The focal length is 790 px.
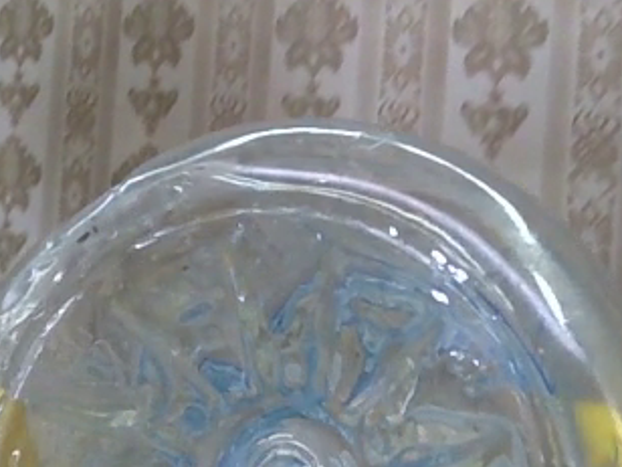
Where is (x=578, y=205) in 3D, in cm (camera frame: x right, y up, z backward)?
(18.9, 2.1, -56.8)

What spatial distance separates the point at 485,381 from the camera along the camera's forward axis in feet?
0.27

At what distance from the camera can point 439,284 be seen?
0.08 meters

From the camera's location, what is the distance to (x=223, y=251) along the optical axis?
8.6 centimetres

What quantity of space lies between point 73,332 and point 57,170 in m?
0.65

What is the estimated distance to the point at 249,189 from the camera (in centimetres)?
8.4

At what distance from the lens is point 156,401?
0.09 metres

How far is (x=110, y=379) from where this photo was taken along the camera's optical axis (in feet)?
0.28

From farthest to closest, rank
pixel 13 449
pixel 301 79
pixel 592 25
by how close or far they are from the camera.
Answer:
pixel 301 79 > pixel 592 25 > pixel 13 449

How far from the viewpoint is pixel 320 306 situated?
0.278 feet

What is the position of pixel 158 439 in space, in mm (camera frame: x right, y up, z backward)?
(-16, -21, -84)

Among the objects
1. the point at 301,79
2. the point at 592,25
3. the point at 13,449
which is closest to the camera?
the point at 13,449

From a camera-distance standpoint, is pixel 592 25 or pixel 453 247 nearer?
pixel 453 247

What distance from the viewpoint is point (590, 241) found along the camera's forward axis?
56.8 cm

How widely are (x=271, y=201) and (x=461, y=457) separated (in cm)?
3.2

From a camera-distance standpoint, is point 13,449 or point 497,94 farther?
point 497,94

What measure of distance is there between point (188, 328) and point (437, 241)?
2.8 cm

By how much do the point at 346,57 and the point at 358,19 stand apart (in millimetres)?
31

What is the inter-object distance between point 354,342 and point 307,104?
0.55 meters

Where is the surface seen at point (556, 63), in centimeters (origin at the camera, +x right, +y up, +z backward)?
(17.7, 12.2, -56.6)

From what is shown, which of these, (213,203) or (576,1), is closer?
(213,203)

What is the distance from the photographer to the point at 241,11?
635 millimetres
